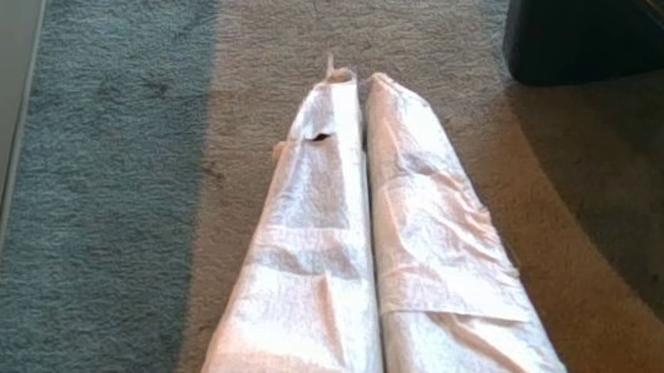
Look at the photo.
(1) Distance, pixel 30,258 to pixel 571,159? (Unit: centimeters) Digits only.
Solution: 50.6
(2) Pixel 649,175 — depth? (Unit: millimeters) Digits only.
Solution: 772
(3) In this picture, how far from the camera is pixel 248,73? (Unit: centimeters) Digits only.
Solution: 79.5
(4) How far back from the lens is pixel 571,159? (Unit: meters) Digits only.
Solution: 0.775
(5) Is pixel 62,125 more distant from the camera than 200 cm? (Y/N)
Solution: N.
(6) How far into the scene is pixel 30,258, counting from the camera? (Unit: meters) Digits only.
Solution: 0.711
